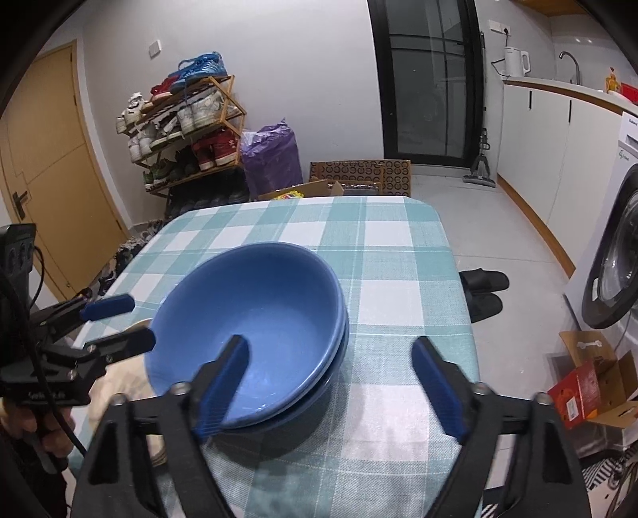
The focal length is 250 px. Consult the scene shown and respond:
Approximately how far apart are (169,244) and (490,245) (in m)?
1.278

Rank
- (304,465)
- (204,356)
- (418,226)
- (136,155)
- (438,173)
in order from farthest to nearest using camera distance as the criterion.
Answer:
(438,173) > (136,155) > (418,226) > (204,356) > (304,465)

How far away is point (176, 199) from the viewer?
3.919 ft

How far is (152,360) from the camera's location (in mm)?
148

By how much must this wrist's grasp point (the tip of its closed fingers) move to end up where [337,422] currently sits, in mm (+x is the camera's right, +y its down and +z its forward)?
(5, 97, 64)

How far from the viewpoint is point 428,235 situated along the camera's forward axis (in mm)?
379

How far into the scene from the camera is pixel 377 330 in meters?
0.263

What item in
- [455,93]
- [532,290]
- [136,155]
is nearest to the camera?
[532,290]

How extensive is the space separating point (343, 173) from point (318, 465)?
3.745 feet

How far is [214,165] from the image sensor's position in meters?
0.953

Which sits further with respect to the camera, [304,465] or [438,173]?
[438,173]

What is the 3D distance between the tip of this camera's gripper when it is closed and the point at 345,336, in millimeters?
29

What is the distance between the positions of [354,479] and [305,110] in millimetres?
1246

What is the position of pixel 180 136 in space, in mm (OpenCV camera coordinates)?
(-679, -623, 815)

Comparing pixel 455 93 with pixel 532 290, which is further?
pixel 455 93

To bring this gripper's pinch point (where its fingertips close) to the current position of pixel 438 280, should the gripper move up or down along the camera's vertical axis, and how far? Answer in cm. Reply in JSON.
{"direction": "up", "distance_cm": 2.9}

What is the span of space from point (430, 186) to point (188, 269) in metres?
1.585

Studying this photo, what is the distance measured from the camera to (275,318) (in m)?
0.242

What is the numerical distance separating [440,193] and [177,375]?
164.4cm

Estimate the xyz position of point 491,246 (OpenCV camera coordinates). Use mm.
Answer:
(792, -141, 1005)

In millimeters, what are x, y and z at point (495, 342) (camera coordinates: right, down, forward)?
(549, 224, 656)

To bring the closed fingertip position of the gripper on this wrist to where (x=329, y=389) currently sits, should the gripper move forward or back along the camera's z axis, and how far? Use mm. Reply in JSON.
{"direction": "forward", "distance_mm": 90}

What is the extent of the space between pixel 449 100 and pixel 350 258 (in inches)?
67.31

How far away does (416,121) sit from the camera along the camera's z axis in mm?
1426

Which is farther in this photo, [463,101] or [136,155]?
[463,101]

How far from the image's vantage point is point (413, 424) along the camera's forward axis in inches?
7.12

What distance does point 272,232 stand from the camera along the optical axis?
1.450 ft
